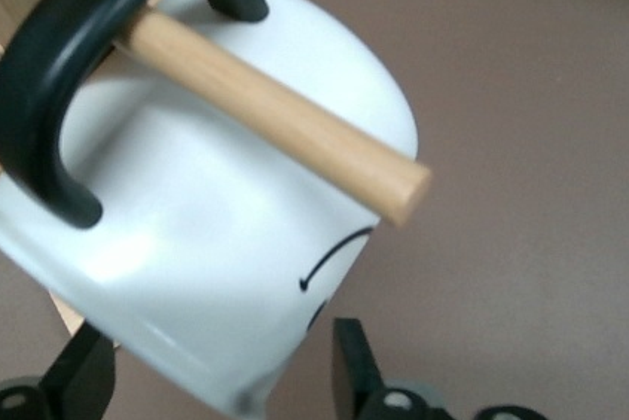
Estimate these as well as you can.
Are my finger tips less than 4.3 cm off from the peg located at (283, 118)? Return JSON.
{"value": false}

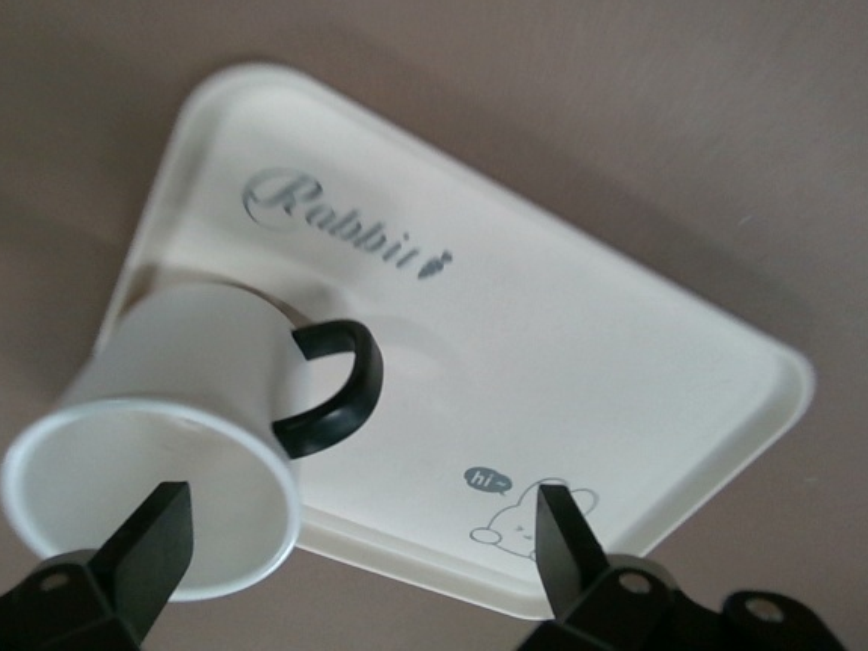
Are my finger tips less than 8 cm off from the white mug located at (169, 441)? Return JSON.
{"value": false}

